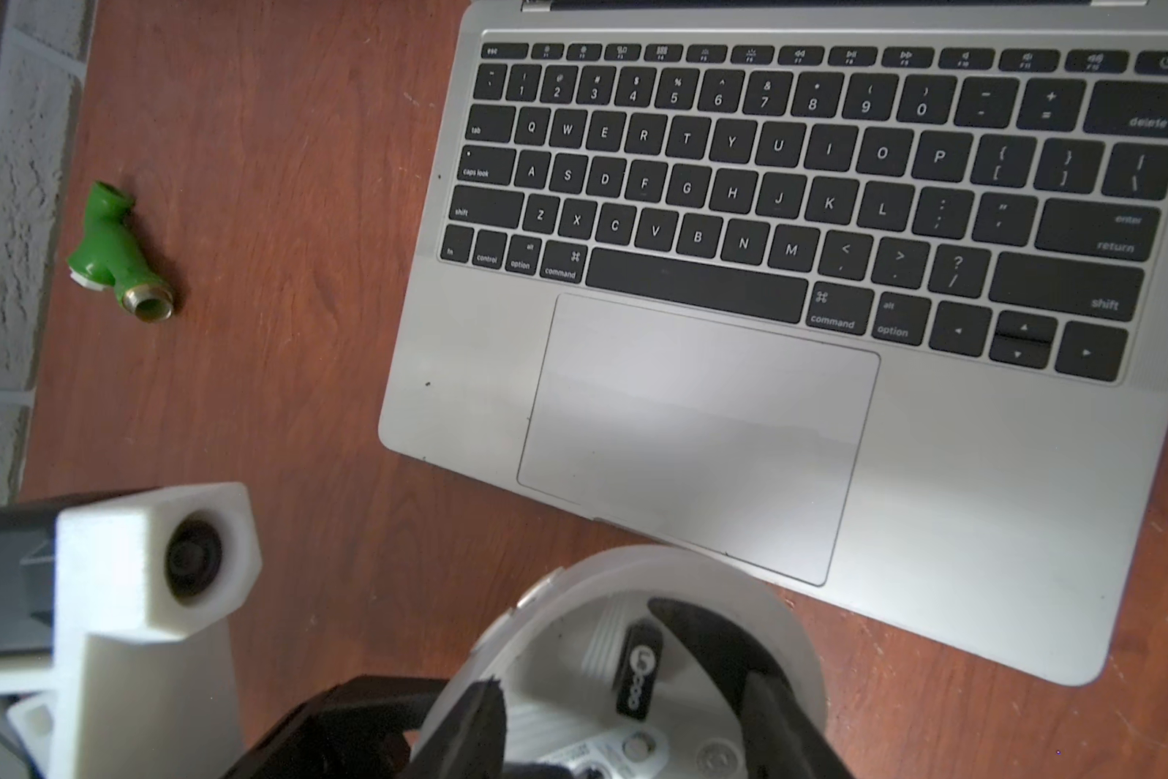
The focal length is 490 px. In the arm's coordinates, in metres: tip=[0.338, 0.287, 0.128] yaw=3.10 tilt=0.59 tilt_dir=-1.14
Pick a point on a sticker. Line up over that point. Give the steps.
Sticker: at (609, 767)
Where the gripper would land: (633, 704)
Gap right in the image ≈ -0.006 m
Gap up in the image ≈ -0.014 m
Image right, in the arm's axes = (cos(yaw), sin(yaw)) = (cos(3.10), sin(3.10)) = (-0.999, 0.042)
Image up, in the arm's axes = (-sin(yaw), cos(yaw)) = (-0.042, -0.999)
Move = gap right × image right + gap up × image up = -0.006 × (-0.999, 0.042) + (-0.014) × (-0.042, -0.999) = (0.007, 0.014) m
Target = tip + move = (0.338, 0.287) + (0.007, 0.014) = (0.345, 0.301) m
Distance to move = √(0.007² + 0.014²) = 0.016 m
Lined up before moving (within 0.02 m)? 0.016 < 0.02, so yes
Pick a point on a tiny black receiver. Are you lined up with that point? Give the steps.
Tiny black receiver: at (640, 670)
Where the gripper would land: (633, 704)
Gap right in the image ≈ 0.002 m
Gap up in the image ≈ 0.006 m
Image right, in the arm's axes = (cos(yaw), sin(yaw)) = (cos(3.10), sin(3.10)) = (-0.999, 0.042)
Image up, in the arm's axes = (-sin(yaw), cos(yaw)) = (-0.042, -0.999)
Move = gap right × image right + gap up × image up = 0.002 × (-0.999, 0.042) + 0.006 × (-0.042, -0.999) = (-0.002, -0.006) m
Target = tip + move = (0.338, 0.287) + (-0.002, -0.006) = (0.336, 0.281) m
Distance to move = √((-0.002)² + (-0.006)²) = 0.006 m
Lined up (within 0.02 m)? 0.006 < 0.02, so yes
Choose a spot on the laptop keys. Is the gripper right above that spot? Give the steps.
Laptop keys: at (785, 191)
Where the gripper would land: (633, 704)
Gap right in the image ≈ 0.031 m
Gap up in the image ≈ 0.146 m
Image right, in the arm's axes = (cos(yaw), sin(yaw)) = (cos(3.10), sin(3.10)) = (-0.999, 0.042)
Image up, in the arm's axes = (-sin(yaw), cos(yaw)) = (-0.042, -0.999)
Move = gap right × image right + gap up × image up = 0.031 × (-0.999, 0.042) + 0.146 × (-0.042, -0.999) = (-0.037, -0.145) m
Target = tip + move = (0.338, 0.287) + (-0.037, -0.145) = (0.301, 0.142) m
Distance to move = √((-0.037)² + (-0.145)²) = 0.150 m
Lined up (within 0.02 m)? 0.150 ≥ 0.02, so no
